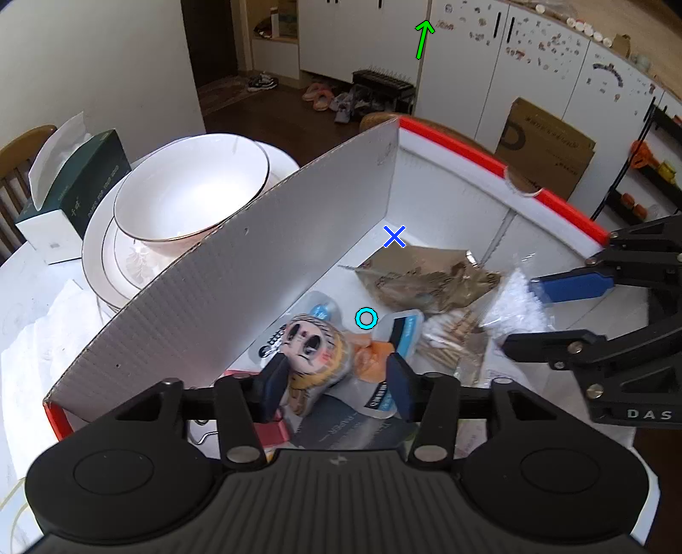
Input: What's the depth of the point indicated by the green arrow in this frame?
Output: The camera's distance to the point indicated by the green arrow comes out to 121.2cm.
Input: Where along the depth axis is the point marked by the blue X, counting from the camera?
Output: The photo places the point marked by the blue X at a depth of 28.4cm.
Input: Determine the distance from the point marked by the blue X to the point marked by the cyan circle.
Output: A string stretched from the point marked by the blue X to the point marked by the cyan circle would measure 8.8cm.
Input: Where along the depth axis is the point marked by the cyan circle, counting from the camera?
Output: The distance from the camera to the point marked by the cyan circle is 23.7cm.
